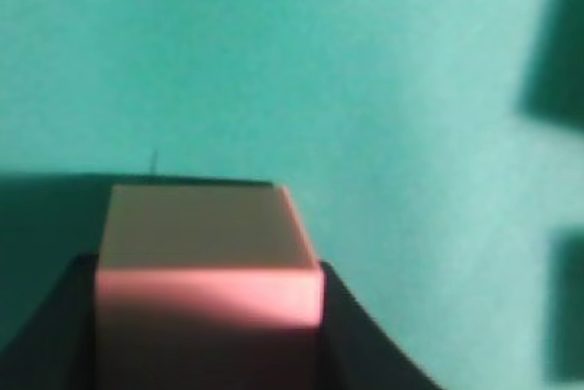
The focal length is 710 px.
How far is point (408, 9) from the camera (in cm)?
12.1
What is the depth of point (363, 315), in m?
0.097
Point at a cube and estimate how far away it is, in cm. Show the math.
Position in the image: (209, 278)
Opposite edges: (96, 323), (318, 323)
Apparent size = 318 - 96 = 222 px
True size ≈ 2.9 cm
Distance = focal length · true size / apparent size = 710 · 2.9 / 222 = 9.3 cm
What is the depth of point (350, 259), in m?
0.129
